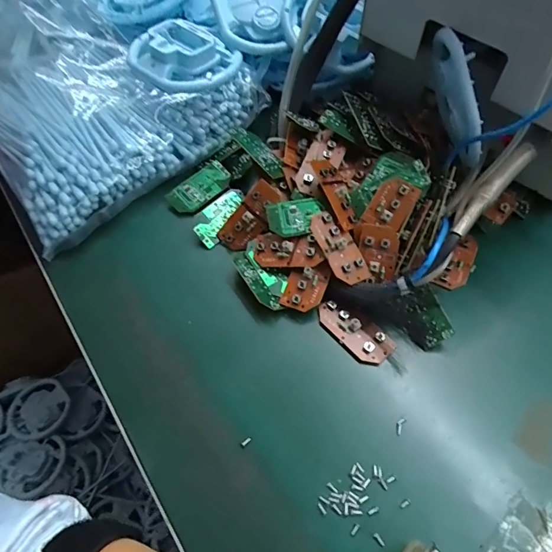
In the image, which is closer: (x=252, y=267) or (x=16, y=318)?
(x=252, y=267)

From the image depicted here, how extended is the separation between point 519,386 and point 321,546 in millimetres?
174

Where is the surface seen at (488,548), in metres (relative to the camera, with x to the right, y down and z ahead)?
(0.121, 0.155, 0.236)

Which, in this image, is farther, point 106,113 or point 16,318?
point 16,318

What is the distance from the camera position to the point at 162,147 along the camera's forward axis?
1.231 feet

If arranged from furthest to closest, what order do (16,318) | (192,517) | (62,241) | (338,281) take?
(16,318) > (62,241) > (338,281) > (192,517)

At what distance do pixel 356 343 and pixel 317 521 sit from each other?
0.385ft

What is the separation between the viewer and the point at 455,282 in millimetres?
330

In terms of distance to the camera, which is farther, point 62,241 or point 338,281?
point 62,241

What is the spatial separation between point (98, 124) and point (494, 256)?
0.368 metres

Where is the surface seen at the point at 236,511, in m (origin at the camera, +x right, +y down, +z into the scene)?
(-0.023, 0.137, 0.241)

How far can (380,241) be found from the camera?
1.030 feet

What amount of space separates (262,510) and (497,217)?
0.286 meters

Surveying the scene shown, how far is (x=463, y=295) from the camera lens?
1.075ft

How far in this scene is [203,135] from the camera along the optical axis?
39.8 cm

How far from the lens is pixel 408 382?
0.290 meters

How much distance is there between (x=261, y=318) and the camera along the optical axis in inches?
12.45

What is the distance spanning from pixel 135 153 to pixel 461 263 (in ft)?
0.956

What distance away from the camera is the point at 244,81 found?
1.304ft

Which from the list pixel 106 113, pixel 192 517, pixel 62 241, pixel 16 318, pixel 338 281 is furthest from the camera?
pixel 16 318

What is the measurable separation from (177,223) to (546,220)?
1.081 feet

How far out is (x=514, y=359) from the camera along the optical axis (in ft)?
0.998

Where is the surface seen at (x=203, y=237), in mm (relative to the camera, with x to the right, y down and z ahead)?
(-62, -33, 352)
